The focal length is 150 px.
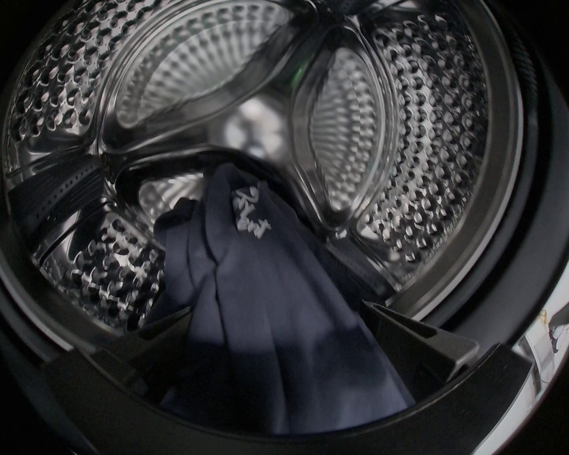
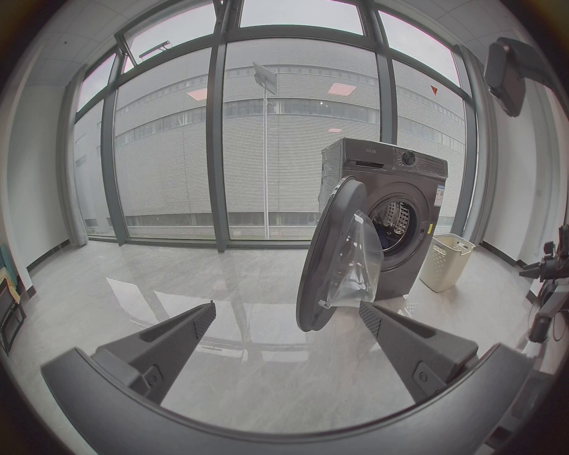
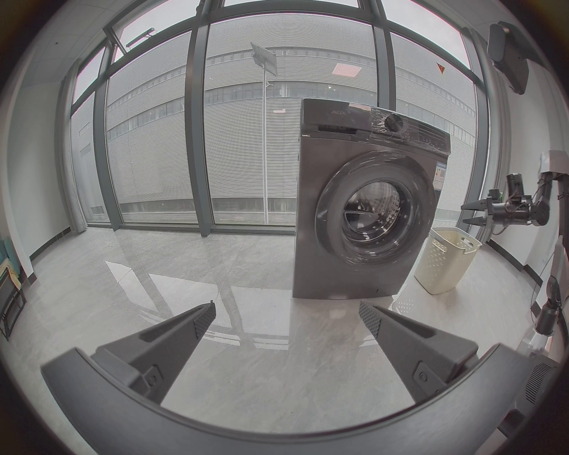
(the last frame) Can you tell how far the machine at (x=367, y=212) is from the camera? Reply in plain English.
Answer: Roughly 0.543 m.
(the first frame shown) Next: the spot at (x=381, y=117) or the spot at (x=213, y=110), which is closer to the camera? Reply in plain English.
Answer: The spot at (x=213, y=110).
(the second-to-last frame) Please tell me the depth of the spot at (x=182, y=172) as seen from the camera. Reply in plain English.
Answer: Roughly 1.211 m.
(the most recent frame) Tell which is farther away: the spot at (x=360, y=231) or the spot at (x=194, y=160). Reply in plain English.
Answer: The spot at (x=194, y=160) lies farther out.
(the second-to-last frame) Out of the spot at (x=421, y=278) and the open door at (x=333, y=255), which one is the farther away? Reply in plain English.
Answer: The spot at (x=421, y=278) is more distant.
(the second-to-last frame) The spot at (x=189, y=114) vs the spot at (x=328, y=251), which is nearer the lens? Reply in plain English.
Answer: The spot at (x=328, y=251) is closest.
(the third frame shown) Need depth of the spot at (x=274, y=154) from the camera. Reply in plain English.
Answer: 1.125 m or so.
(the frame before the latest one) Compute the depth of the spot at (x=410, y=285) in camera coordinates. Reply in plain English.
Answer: Depth: 0.744 m.
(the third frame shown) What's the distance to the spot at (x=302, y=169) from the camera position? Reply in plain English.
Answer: About 0.464 m from the camera.
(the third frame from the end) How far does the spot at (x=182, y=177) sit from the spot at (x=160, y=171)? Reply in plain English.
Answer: Straight line: 0.034 m.
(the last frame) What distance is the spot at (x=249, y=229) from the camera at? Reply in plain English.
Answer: The camera is 1.346 m from the spot at (x=249, y=229).
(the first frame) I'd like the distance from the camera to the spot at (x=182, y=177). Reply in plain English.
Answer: Maybe 0.189 m.
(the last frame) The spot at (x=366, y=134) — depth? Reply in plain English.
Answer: About 0.386 m from the camera.
